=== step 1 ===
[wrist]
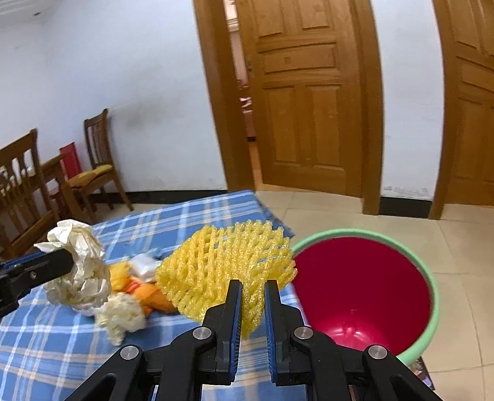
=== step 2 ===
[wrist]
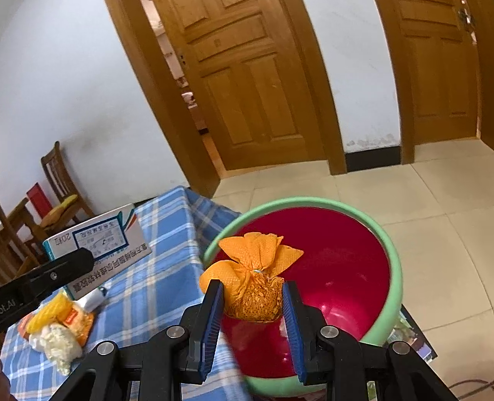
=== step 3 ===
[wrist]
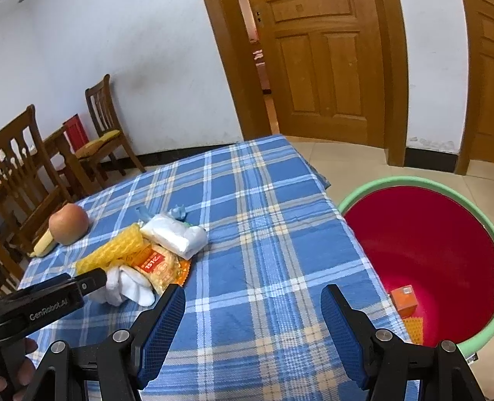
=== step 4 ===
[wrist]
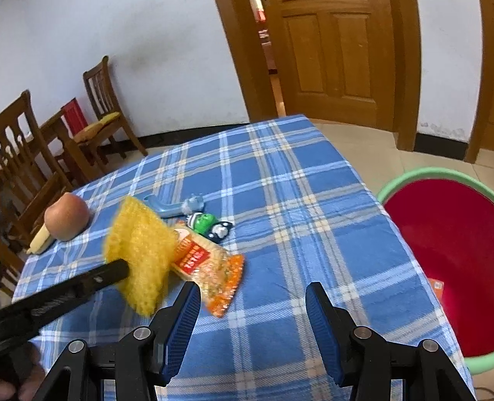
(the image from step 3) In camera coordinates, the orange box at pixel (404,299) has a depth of 33 cm.
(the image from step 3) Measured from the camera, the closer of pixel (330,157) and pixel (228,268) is pixel (228,268).
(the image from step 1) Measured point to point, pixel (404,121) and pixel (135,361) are 136 cm apart.
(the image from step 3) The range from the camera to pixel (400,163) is 115 cm.
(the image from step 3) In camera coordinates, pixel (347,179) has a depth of 120 cm.
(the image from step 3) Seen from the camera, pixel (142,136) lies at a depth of 179 cm.
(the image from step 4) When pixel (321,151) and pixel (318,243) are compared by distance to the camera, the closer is pixel (318,243).
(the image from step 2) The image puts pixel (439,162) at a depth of 109 cm.
